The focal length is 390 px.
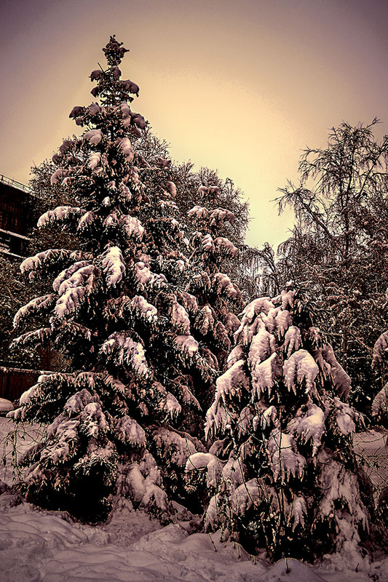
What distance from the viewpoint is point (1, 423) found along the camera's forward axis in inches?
545

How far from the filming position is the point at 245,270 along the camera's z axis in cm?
1741

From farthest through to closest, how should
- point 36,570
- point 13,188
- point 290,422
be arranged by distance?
point 13,188, point 290,422, point 36,570

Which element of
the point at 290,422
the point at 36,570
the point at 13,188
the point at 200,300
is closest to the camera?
the point at 36,570

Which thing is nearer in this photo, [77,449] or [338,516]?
[338,516]

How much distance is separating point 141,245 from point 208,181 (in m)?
4.75

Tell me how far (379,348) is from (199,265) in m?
7.12

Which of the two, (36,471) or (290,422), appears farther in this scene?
(36,471)

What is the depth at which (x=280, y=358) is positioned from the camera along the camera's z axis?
198 inches

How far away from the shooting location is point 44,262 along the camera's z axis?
8242mm

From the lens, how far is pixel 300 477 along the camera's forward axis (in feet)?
14.6

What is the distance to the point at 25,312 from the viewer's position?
784cm

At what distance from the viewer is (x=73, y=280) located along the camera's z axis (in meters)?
7.48

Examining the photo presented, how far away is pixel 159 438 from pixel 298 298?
175 inches

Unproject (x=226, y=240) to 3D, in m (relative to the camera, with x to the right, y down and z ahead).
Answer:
(1.00, -1.54, 11.84)

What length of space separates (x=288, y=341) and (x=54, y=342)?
5.08m

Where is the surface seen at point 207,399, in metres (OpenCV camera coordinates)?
(0.36, 2.95, 10.53)

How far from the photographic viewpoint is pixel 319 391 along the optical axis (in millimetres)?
4949

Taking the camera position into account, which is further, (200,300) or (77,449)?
(200,300)

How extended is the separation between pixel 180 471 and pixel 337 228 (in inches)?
401

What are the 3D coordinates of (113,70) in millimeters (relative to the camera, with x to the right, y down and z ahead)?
(-1937, -5278, 9305)

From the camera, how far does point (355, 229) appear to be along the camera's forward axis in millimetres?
12992

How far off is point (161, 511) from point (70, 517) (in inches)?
59.5
